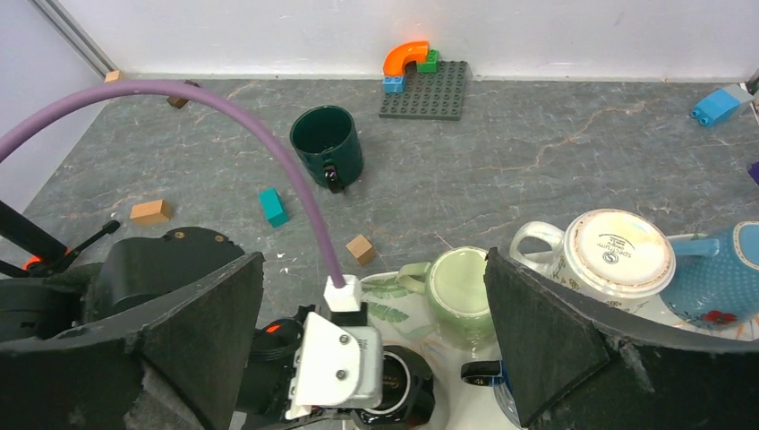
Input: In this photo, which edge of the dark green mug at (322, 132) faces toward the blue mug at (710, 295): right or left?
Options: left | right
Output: right
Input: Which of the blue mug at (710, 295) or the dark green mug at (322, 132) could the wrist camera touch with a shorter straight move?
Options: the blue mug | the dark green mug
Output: the blue mug
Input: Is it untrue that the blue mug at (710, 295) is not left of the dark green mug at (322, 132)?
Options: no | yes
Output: no
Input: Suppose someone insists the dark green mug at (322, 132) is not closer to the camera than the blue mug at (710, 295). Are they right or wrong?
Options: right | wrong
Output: right
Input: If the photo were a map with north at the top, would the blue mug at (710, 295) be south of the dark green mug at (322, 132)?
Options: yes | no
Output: yes
